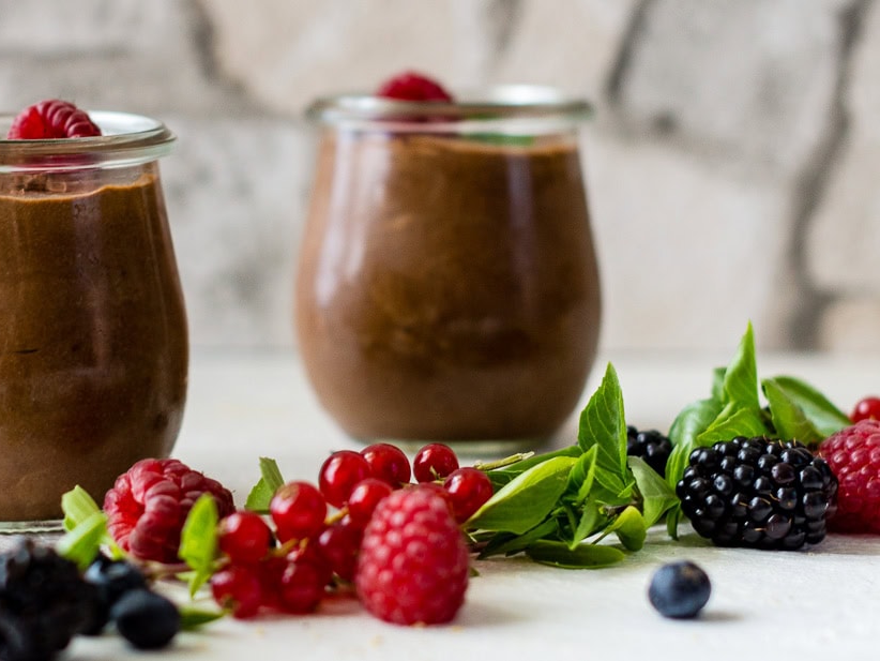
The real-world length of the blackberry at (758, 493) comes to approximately 3.2 cm.
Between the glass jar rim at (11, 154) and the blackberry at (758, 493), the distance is 16.5 cm.
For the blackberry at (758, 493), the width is 2.2 cm.
